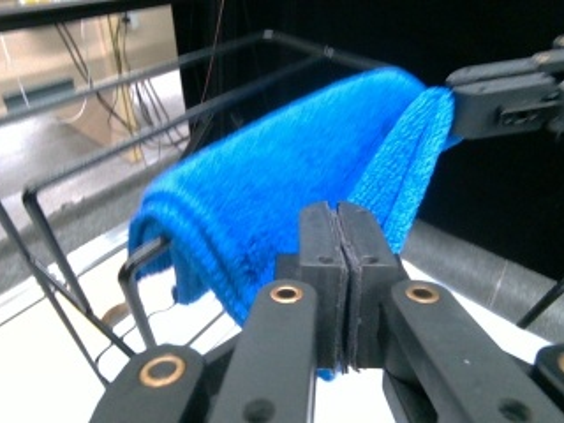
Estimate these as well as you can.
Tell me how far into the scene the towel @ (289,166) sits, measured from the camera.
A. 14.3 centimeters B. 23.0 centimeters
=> A.
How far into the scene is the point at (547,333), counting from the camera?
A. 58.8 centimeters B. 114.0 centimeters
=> B.
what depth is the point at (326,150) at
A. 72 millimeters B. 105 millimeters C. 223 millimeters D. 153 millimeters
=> D.
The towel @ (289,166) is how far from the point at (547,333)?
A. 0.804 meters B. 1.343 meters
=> B.
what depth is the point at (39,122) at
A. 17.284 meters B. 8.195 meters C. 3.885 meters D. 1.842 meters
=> D.
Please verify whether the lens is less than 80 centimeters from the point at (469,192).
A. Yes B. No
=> B.
